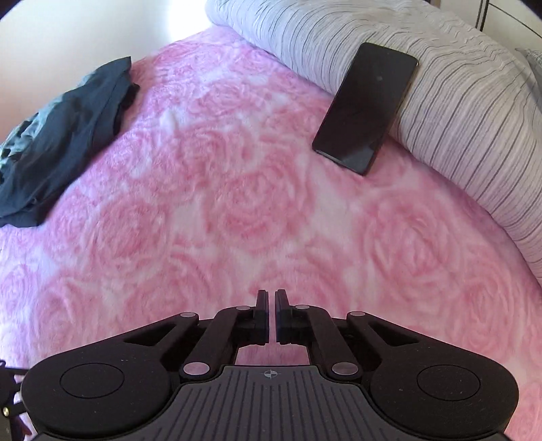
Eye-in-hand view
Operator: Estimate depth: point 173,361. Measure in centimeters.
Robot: About 6.5 cm.
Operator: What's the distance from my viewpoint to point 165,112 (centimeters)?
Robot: That's 32.2 cm.
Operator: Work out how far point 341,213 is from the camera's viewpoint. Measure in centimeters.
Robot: 23.0 cm or so.
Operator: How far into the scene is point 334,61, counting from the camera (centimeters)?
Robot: I'd say 24.9 cm.
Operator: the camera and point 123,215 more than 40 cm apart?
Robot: No.
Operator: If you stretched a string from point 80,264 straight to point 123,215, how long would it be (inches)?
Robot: 3.2 in or so.
